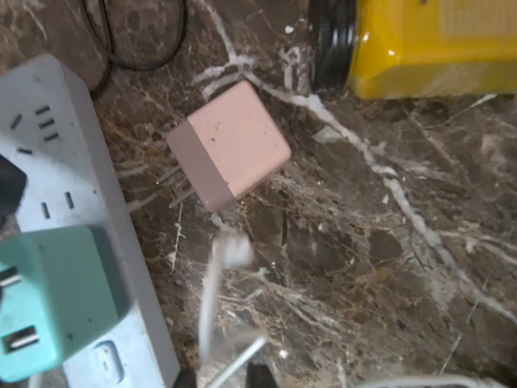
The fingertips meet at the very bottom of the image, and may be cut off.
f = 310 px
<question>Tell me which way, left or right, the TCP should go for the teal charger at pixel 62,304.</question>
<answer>I'm going with left.</answer>
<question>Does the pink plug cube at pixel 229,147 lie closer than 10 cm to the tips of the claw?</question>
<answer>yes</answer>
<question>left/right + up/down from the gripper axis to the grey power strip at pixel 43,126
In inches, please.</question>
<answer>Move the gripper 3.4 in left and 2.1 in up.</answer>
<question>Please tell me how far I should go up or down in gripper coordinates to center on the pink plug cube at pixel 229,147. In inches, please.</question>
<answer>The up/down move of the end effector in its own frame that lines it up with the pink plug cube at pixel 229,147 is 1.8 in up.</answer>
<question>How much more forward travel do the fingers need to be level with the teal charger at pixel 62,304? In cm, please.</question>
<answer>The teal charger at pixel 62,304: 1.2 cm.</answer>
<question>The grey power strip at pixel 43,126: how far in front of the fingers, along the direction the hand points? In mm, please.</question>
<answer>The grey power strip at pixel 43,126: 83 mm.</answer>
